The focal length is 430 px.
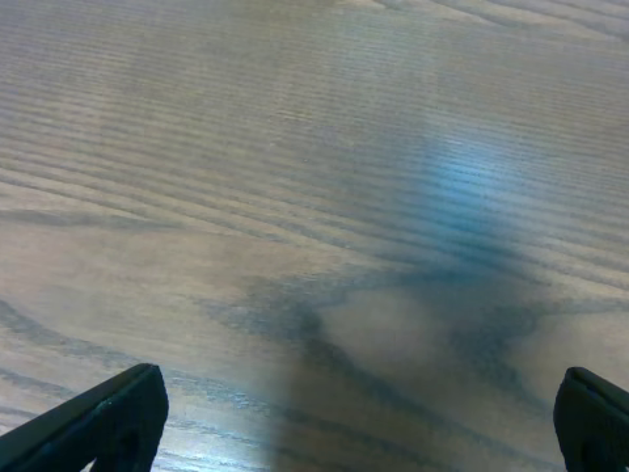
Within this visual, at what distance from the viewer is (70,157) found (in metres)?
0.24

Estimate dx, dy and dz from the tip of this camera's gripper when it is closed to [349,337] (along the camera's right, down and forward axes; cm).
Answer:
(0.7, 1.2, 9.8)

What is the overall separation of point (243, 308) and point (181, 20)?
0.656 ft

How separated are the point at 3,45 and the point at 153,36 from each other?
0.09m

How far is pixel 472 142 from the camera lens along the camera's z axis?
233 mm

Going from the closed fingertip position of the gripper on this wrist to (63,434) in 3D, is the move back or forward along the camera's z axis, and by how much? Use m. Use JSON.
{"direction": "back", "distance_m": 0.026}

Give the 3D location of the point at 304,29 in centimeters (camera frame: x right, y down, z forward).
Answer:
(-0.6, -13.4, 27.7)

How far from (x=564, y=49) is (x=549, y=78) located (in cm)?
2.9

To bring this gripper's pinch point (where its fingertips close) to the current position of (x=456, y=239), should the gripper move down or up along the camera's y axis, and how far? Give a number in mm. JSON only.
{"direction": "up", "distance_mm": 32}

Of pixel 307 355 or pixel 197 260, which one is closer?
pixel 307 355

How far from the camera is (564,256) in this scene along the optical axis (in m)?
0.20

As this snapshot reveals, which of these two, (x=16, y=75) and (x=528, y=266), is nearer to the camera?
(x=528, y=266)

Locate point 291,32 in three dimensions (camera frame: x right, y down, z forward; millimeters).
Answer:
(-14, -131, 276)

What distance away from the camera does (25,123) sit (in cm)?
25.6

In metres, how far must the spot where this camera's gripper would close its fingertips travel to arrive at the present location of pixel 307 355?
0.10

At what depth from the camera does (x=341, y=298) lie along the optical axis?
0.20 meters

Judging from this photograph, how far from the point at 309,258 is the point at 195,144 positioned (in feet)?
0.31

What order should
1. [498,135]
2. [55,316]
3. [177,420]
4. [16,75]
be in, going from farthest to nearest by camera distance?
[16,75] → [498,135] → [55,316] → [177,420]

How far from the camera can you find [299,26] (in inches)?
10.92

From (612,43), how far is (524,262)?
176 millimetres

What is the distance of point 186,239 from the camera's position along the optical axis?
21.9 centimetres

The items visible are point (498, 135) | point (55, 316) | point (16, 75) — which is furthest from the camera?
point (16, 75)

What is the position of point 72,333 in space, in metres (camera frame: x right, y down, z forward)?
(-0.109, 0.044, 0.203)

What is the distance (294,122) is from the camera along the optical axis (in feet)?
0.81

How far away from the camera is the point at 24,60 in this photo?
0.28m

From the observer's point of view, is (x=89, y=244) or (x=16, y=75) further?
(x=16, y=75)

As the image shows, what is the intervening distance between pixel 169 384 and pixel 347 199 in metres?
0.12
